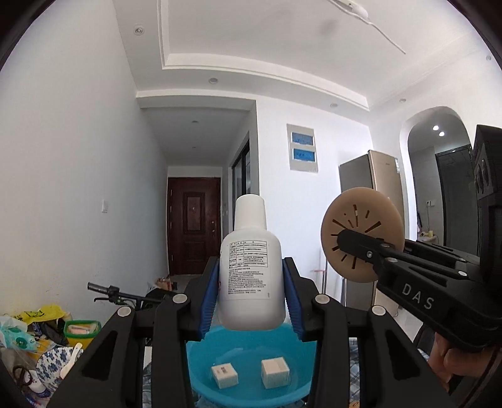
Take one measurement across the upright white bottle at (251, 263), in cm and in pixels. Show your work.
True size ≈ 3.6 cm
Endpoints: (219, 260), (282, 266)
Apparent size = √((282 − 219)² + (266 − 260)²) = 63 px
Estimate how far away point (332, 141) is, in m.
2.146
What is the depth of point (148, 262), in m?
2.497
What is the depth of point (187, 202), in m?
4.311
